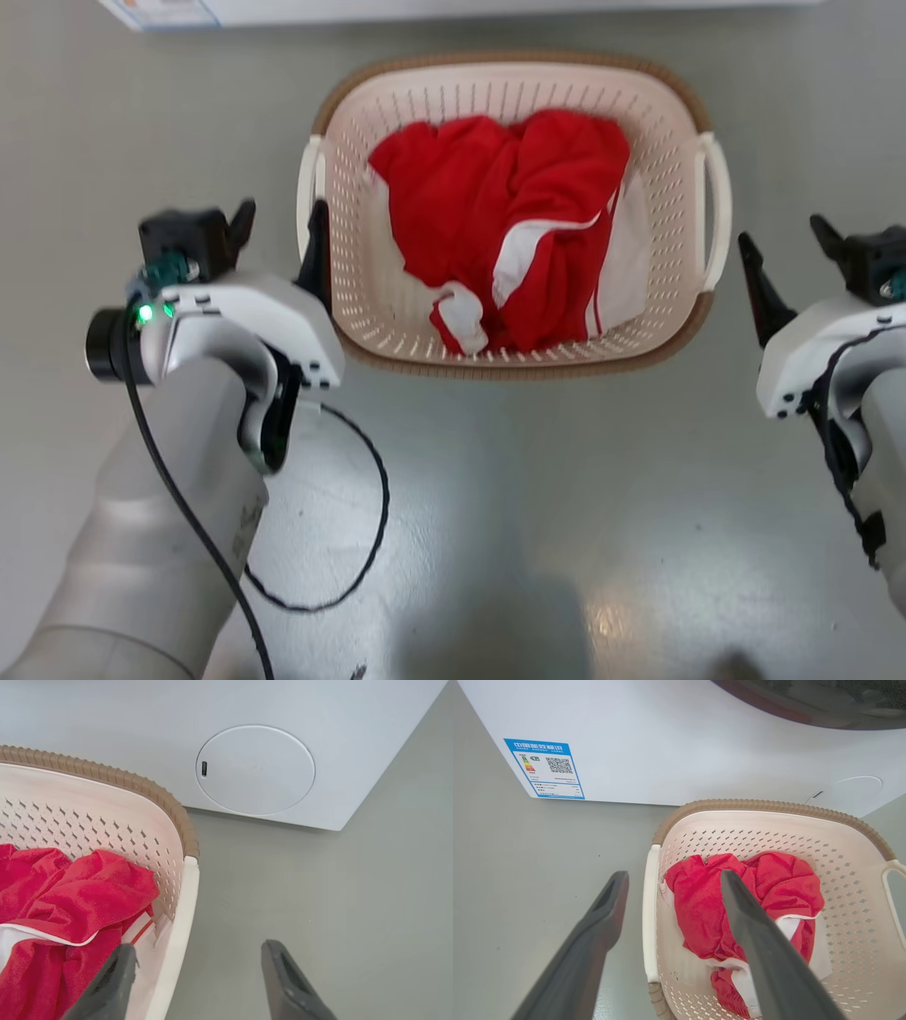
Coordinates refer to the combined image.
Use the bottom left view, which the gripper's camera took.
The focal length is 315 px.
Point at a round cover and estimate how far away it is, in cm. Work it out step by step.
Pixel: (255, 769)
Edge pixels: (197, 769), (314, 769)
Apparent span = 314 − 197 = 117 px
True span ≈ 10.5 cm
Distance = focal length × true span ÷ apparent span = 315 × 10.5 ÷ 117 = 28.3 cm
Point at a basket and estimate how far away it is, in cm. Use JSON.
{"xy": [40, 756], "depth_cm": 22.6}
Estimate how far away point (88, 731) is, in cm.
27.1
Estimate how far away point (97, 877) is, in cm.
25.8
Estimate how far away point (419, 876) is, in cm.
38.1
